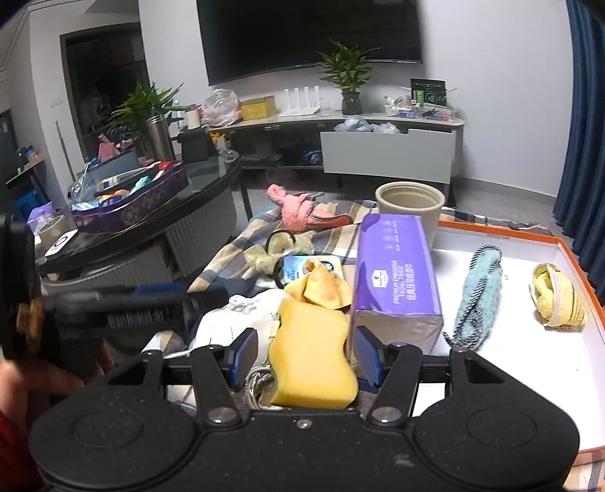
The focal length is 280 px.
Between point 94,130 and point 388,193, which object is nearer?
point 388,193

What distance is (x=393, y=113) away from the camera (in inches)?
45.87

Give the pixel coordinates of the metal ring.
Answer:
[257, 382]

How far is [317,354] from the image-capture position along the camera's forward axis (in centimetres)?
23.2

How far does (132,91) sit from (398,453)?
396.9 cm

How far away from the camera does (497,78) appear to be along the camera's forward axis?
3.302 feet

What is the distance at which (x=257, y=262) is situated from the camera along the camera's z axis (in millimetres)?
382

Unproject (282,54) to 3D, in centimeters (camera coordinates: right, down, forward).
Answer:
(-13.7, -127.4, 134.3)

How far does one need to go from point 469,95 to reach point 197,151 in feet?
4.699

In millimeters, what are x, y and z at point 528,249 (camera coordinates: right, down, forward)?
(347, -25, 334)

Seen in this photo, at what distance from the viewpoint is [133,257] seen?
0.520 m

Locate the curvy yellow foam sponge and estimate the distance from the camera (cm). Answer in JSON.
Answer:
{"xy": [312, 356], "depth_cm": 23.0}

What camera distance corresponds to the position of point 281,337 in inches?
9.48

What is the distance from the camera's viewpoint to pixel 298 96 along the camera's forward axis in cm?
150.4

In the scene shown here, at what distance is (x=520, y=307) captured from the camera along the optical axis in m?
0.277

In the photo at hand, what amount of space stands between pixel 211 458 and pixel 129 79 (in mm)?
4018

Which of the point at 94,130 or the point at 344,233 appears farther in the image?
the point at 94,130

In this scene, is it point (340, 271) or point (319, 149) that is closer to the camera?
point (340, 271)

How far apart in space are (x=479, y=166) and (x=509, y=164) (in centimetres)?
20.9
